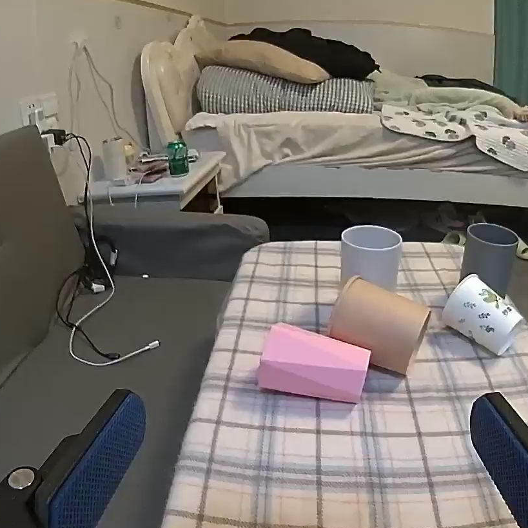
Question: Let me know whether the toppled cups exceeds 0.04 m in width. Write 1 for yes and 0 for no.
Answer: 1

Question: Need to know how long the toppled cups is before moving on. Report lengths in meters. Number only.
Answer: 0.092

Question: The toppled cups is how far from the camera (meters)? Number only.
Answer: 0.374

